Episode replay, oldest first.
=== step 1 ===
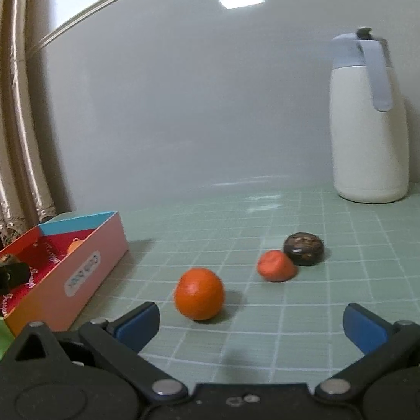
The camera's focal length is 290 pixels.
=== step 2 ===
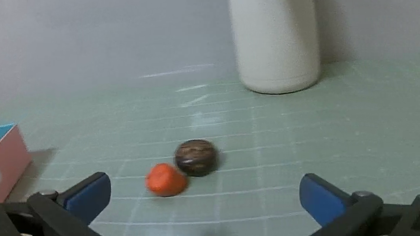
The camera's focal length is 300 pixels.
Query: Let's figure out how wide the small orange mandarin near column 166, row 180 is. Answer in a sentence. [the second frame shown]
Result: To grasp the small orange mandarin near column 166, row 180, the gripper must open about 33 millimetres.
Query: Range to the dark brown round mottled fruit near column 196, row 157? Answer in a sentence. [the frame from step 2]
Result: Relative to the camera, the dark brown round mottled fruit near column 196, row 157 sits at a depth of 265 millimetres.
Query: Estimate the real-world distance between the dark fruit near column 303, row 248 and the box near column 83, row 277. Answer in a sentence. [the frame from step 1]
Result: The distance separating the dark fruit near column 303, row 248 and the box near column 83, row 277 is roughly 226 millimetres.
